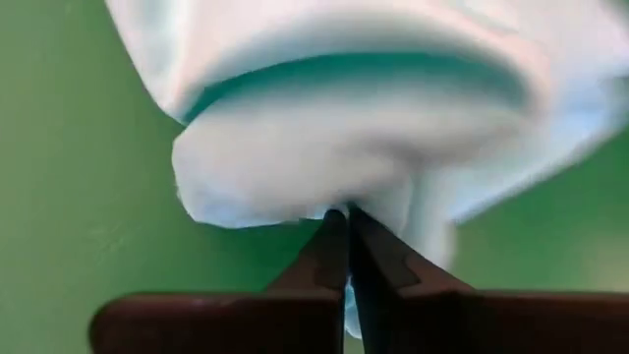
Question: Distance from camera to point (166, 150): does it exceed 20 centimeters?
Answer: Nope.

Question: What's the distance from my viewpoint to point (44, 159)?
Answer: Depth: 11.5 centimeters.

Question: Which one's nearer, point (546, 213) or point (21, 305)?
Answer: The nearer one is point (21, 305).

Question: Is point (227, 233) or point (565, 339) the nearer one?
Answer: Should be point (565, 339).

